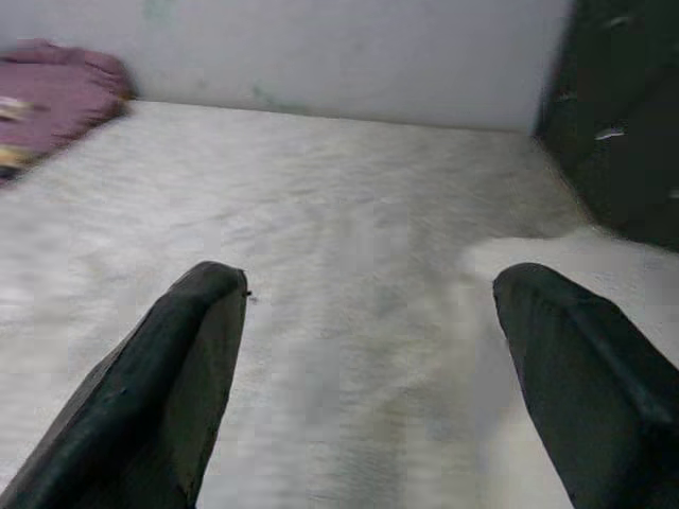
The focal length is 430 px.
Q1. Find the distance between point (516, 225) and point (553, 211).
Options: 70 millimetres | 30 millimetres | 107 millimetres | 46 millimetres
A1. 107 millimetres

Q2. Find the distance between point (431, 422) and point (261, 415).
Options: 806 millimetres | 394 millimetres | 192 millimetres
A2. 192 millimetres

Q3. Find the distance between point (229, 248) and point (418, 437).
Options: 433 millimetres | 986 millimetres | 654 millimetres
A3. 433 millimetres

Q4. Please compare point (516, 225) and point (261, 415) and say which is nearer to the camera.
Options: point (516, 225) | point (261, 415)
A4. point (261, 415)

Q5. Which one's further back, point (431, 422) or point (553, 211)?
Options: point (431, 422) | point (553, 211)
A5. point (553, 211)

Q6. Find the distance between point (418, 437) and the camera.
Options: 478 millimetres | 2219 millimetres | 1030 millimetres | 222 millimetres
A6. 478 millimetres

Q7. Range to point (71, 360)?
Options: 544 millimetres | 374 millimetres
A7. 544 millimetres

